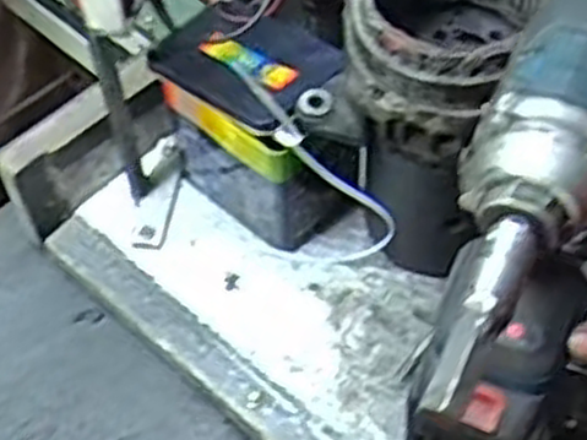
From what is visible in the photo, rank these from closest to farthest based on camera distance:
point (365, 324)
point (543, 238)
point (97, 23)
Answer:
1. point (543, 238)
2. point (97, 23)
3. point (365, 324)

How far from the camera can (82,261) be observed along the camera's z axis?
2.559 ft

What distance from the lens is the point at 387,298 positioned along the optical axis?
2.421 feet

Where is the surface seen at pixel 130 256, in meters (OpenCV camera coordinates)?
(-0.128, 0.029, 0.776)

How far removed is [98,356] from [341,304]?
0.628 ft

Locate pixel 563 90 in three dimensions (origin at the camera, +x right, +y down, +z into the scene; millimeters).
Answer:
(111, -53, 399)

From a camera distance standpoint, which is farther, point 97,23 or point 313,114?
point 313,114

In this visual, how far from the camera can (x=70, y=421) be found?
28.74 inches

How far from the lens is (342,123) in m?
0.65

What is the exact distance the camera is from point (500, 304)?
0.36 meters

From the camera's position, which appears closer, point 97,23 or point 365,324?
point 97,23

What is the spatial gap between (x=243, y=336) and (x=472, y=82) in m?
0.27

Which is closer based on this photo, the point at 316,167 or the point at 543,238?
the point at 543,238

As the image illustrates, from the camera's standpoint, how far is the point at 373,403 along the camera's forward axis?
0.69 metres

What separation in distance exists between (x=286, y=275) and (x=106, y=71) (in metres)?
0.20

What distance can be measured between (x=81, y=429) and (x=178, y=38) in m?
0.29

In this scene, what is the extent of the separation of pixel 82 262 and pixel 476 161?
0.45 metres

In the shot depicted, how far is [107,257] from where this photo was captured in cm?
77.8

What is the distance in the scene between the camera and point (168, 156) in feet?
2.62

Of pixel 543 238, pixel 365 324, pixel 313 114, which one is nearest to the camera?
pixel 543 238

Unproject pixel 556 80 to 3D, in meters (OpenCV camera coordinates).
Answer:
(0.109, -0.058, 0.402)

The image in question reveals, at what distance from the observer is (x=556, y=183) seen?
381 mm

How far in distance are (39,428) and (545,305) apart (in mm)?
395
